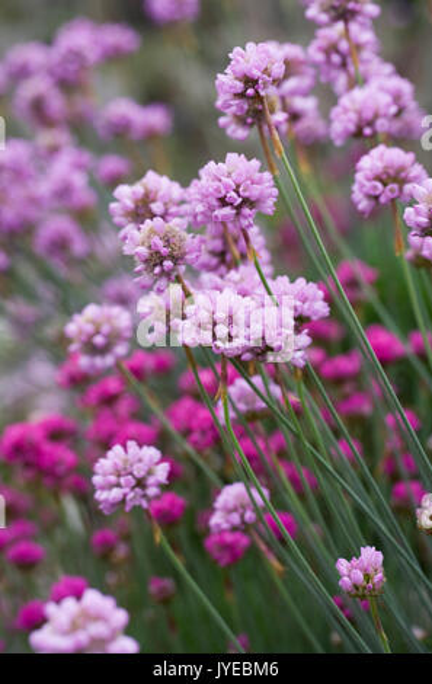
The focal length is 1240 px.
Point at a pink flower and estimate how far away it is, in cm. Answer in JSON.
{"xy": [128, 478], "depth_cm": 37.9}
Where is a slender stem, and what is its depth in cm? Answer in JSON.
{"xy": [378, 625], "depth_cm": 36.4}
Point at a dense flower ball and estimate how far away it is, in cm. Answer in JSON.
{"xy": [85, 626], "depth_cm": 29.2}
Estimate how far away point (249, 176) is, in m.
0.370
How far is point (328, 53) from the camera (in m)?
0.477
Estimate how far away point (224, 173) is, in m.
0.370
